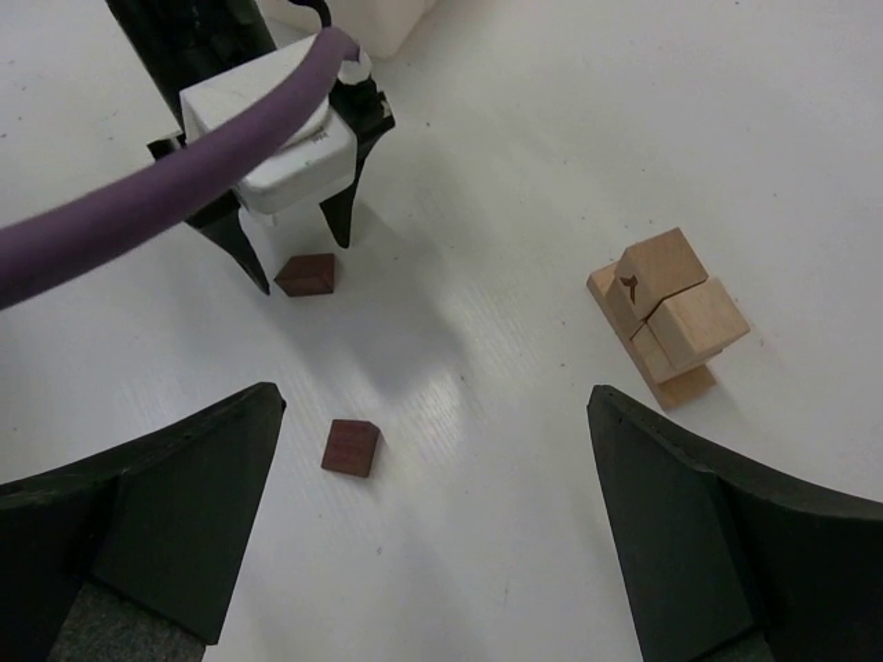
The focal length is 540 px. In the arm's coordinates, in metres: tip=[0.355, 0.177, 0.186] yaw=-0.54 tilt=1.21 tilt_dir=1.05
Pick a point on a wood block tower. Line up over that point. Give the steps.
Wood block tower: at (672, 316)
Going straight down, the gripper lands at: (461, 459)
Gap right in the picture: about 0.103 m
Gap up in the picture: about 0.057 m
Picture right, in the arm's axes = (cos(yaw), sin(yaw)) = (cos(-0.54), sin(-0.54)) = (0.858, -0.514)
Picture up, in the arm's axes = (-sin(yaw), cos(yaw)) = (0.514, 0.858)
Move = gap right * picture right + gap up * picture up = 0.103 * (0.858, -0.514) + 0.057 * (0.514, 0.858) = (0.118, -0.004) m
Target = tip + move = (0.355, 0.177) + (0.118, -0.004) = (0.473, 0.173) m
Distance to move = sqrt(0.118^2 + (-0.004)^2) = 0.118 m
Lined up to begin with (within 0.02 m)? 0.118 >= 0.02, so no
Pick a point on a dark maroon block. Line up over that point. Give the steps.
Dark maroon block: at (308, 275)
Going straight down, the gripper lands at: (461, 459)
Gap right in the picture: about -0.093 m
Gap up in the picture: about 0.111 m
Picture right, in the arm's axes = (cos(yaw), sin(yaw)) = (cos(-0.54), sin(-0.54)) = (0.858, -0.514)
Picture up, in the arm's axes = (-sin(yaw), cos(yaw)) = (0.514, 0.858)
Move = gap right * picture right + gap up * picture up = -0.093 * (0.858, -0.514) + 0.111 * (0.514, 0.858) = (-0.023, 0.143) m
Target = tip + move = (0.355, 0.177) + (-0.023, 0.143) = (0.332, 0.320) m
Distance to move = sqrt((-0.023)^2 + 0.143^2) = 0.145 m
Lined up to begin with (within 0.02 m)? 0.145 >= 0.02, so no
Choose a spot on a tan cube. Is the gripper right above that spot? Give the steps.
Tan cube: at (700, 320)
Going straight down, the gripper lands at: (461, 459)
Gap right in the picture: about 0.115 m
Gap up in the picture: about 0.055 m
Picture right, in the arm's axes = (cos(yaw), sin(yaw)) = (cos(-0.54), sin(-0.54)) = (0.858, -0.514)
Picture up, in the arm's axes = (-sin(yaw), cos(yaw)) = (0.514, 0.858)
Move = gap right * picture right + gap up * picture up = 0.115 * (0.858, -0.514) + 0.055 * (0.514, 0.858) = (0.127, -0.012) m
Target = tip + move = (0.355, 0.177) + (0.127, -0.012) = (0.482, 0.165) m
Distance to move = sqrt(0.127^2 + (-0.012)^2) = 0.128 m
Lined up (within 0.02 m)? 0.128 >= 0.02, so no
